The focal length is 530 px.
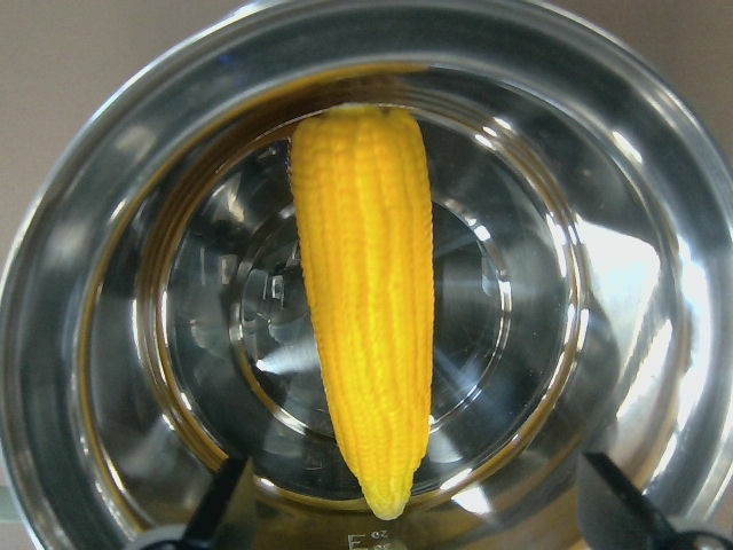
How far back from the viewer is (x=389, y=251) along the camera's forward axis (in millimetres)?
184

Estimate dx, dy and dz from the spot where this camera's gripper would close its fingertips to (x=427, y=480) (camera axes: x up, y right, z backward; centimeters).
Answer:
(-4.5, 1.6, -10.5)

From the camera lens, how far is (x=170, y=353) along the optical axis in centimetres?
21.4

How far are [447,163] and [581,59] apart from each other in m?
0.085

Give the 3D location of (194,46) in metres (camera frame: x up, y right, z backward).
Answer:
(0.057, -0.045, -0.134)

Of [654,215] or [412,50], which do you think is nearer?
[412,50]

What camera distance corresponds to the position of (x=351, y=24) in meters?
0.144

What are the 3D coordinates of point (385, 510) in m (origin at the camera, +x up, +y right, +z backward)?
(-0.106, 0.006, -0.237)

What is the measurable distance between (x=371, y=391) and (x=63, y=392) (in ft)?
0.337

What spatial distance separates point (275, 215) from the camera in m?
0.234

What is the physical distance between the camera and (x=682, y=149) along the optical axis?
0.159m

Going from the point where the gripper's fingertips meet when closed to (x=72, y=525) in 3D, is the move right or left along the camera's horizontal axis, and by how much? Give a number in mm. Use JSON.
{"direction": "left", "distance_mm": 101}

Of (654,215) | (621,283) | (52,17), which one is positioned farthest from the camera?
(52,17)

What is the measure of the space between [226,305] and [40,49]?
0.480ft

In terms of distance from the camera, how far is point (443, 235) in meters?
0.253

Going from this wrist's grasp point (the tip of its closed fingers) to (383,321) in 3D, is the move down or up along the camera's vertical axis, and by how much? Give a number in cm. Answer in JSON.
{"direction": "up", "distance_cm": 4.1}

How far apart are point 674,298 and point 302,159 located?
14.3 cm

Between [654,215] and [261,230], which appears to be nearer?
[654,215]

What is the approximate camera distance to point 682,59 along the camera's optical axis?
11.11 inches

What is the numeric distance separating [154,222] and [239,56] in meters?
0.064

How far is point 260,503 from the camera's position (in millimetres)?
237

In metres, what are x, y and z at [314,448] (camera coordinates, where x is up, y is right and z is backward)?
(-0.086, -0.028, -0.261)

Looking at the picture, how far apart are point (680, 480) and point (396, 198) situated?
14.3 cm

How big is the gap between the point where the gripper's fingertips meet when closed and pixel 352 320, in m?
0.055

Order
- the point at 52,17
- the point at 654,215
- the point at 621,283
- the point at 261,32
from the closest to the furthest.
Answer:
1. the point at 261,32
2. the point at 654,215
3. the point at 621,283
4. the point at 52,17

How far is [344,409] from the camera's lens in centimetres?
21.0

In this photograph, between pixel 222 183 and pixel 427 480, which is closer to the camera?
pixel 222 183
